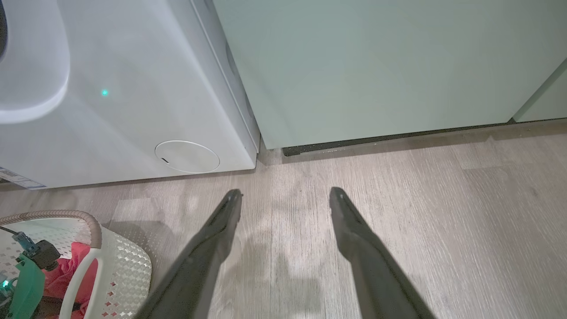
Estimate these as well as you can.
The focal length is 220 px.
Find the distance between the pale green cabinet located at (376,66) and the camera. I need it in meters. Just the number. -> 0.242
Which one's further back, the grey wood-grain floor located at (443,212) or the white washing machine located at (133,89)? -> grey wood-grain floor
dist the pale green cabinet located at (376,66) to the white washing machine located at (133,89)? I need it in meters. Just the number. -> 0.285
Give the 3D distance separating the grey wood-grain floor located at (443,212) and the spot at pixel (482,112). I need it in meters. Just the number. -> 0.171
If you measured straight from the spot at pixel (82,267) to the spot at pixel (252,148) with a ruler, what would you get? I need it in meters. Just the number. -> 0.285
Which is at a greater distance from the camera, the spot at pixel (82,267) or the spot at pixel (482,112)? -> spot at pixel (482,112)
Range to the spot at pixel (210,166)? I need it in meters. Just the number. -> 0.415
Please tell me whether the spot at pixel (252,148) or the spot at pixel (168,192) is farther from the camera. -> spot at pixel (168,192)
